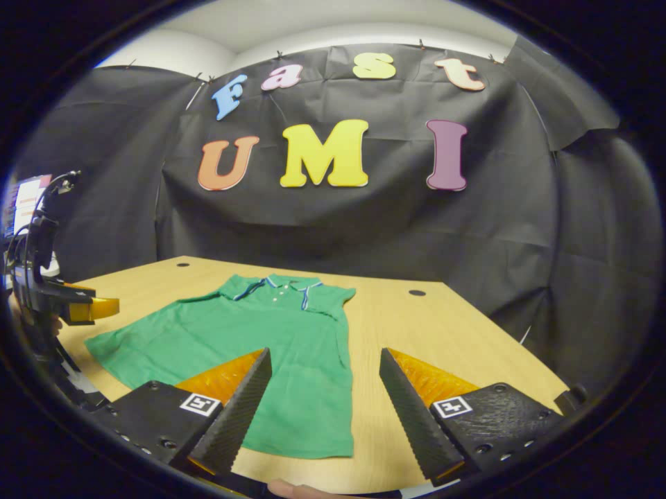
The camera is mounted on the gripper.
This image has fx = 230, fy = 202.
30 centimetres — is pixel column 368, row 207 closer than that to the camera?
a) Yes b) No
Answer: b
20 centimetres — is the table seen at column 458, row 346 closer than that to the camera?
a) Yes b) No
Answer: b
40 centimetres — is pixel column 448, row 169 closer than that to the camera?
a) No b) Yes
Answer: a
